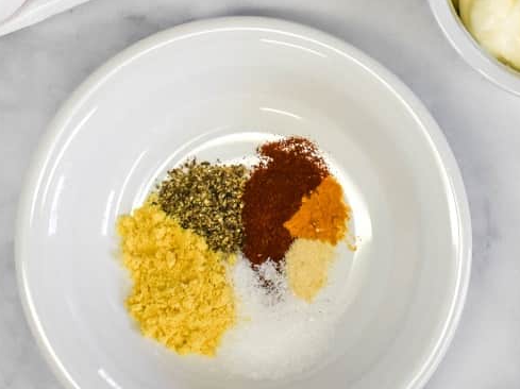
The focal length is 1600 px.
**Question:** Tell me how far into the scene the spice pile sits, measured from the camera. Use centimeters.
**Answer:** 48.7

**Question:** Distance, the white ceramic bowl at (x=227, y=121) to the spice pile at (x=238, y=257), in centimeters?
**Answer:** 4.2

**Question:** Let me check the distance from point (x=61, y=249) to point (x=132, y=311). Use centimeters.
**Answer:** 3.0

